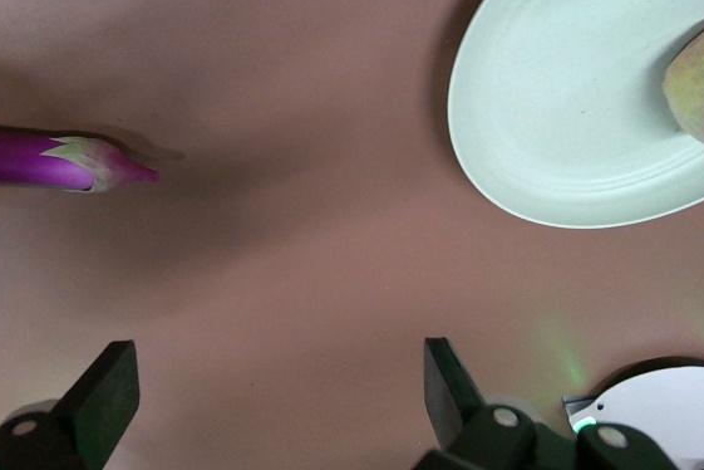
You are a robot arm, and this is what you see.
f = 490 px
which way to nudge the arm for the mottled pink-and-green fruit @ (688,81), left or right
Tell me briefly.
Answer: Right, as far as I can tell.
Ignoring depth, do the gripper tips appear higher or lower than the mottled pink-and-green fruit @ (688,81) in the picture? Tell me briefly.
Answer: In the picture, the gripper tips appear lower than the mottled pink-and-green fruit @ (688,81).
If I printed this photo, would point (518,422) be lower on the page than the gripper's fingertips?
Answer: Yes.
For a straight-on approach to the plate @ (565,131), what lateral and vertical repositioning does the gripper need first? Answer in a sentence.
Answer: Adjust 0.176 m right and 0.067 m up.
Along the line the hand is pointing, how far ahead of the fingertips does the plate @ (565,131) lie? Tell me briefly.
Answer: Around 0.157 m forward.
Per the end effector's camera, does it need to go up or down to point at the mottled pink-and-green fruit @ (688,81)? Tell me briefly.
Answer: Looks like up.
